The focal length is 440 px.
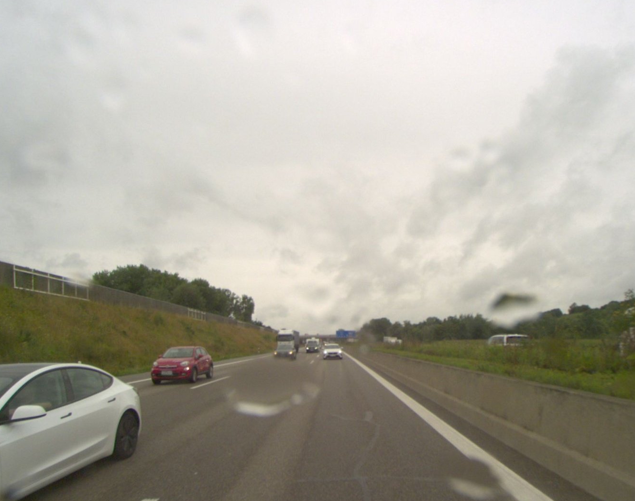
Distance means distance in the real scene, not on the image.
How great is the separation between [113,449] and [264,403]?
6.58m

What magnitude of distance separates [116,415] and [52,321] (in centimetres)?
3136

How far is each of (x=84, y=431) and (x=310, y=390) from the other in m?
10.3

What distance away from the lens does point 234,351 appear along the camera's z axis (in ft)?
222

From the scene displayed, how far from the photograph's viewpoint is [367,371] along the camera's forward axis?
855 inches

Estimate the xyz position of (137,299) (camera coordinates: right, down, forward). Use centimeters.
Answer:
(-2299, 647, 5681)

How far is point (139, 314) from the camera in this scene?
166 feet

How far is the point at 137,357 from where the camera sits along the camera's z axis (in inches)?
1381

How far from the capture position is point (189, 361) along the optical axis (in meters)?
18.2

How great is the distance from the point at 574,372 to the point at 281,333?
64847mm

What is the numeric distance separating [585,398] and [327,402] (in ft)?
25.1

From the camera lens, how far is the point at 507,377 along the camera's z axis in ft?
25.1

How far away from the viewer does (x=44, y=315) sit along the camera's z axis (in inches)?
1225

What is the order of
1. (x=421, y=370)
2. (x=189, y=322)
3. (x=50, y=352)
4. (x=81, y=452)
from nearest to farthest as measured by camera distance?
(x=81, y=452) < (x=421, y=370) < (x=50, y=352) < (x=189, y=322)

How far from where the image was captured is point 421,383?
1194 centimetres

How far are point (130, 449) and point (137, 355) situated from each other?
32322mm

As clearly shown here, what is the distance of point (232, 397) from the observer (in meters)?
13.3

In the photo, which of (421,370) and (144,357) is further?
(144,357)

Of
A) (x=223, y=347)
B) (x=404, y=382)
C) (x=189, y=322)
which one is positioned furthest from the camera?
(x=189, y=322)

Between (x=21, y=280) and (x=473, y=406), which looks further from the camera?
(x=21, y=280)

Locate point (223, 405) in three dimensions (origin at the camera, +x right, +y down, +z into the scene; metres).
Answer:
(-2.58, 4.22, 11.40)

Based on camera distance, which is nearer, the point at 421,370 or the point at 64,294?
the point at 421,370

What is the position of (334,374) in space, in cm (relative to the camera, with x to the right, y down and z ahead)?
(89, 612, 2081)
